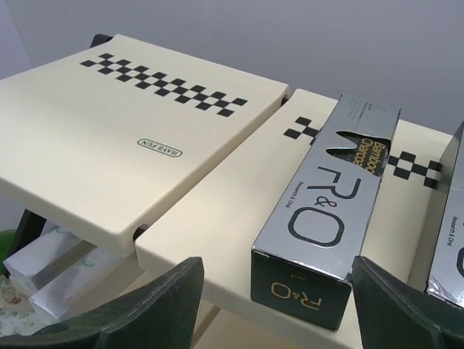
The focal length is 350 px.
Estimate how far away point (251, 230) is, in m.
0.219
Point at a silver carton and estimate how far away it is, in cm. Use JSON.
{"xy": [308, 242], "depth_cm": 16.1}
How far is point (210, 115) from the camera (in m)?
0.315
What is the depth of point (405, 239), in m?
0.227
